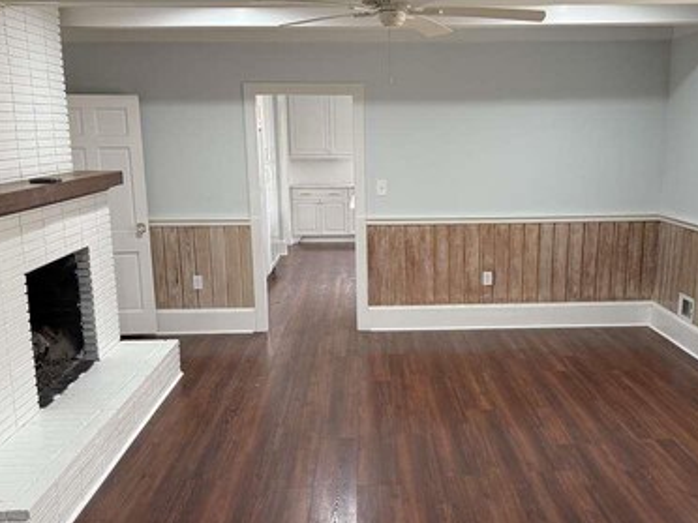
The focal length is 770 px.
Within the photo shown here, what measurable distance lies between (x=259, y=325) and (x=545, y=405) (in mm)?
2763

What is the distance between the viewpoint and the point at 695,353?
5592mm

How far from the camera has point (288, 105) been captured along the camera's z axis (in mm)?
10638

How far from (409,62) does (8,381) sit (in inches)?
156

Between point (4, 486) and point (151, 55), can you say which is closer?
point (4, 486)

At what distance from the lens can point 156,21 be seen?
5.12 meters

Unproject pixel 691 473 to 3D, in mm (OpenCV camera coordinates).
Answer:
(1671, 1032, 3613)

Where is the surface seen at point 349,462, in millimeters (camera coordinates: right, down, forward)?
(5, 1025, 3872)

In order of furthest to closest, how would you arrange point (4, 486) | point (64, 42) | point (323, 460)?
point (64, 42)
point (323, 460)
point (4, 486)

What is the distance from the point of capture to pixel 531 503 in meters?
3.36

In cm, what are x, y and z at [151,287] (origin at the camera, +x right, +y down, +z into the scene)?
(-163, 23, 650)

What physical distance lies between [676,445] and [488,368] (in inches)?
64.8

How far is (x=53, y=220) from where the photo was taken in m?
4.25

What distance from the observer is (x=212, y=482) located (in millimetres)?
3690

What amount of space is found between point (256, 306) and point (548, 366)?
2.50 meters

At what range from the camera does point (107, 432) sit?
3880 millimetres

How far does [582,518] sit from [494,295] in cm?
343

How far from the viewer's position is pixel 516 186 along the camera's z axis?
254 inches

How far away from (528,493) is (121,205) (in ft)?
14.0

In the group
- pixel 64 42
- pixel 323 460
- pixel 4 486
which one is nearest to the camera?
pixel 4 486

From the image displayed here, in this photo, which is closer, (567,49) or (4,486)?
(4,486)

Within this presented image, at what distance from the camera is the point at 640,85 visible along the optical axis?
20.8 feet
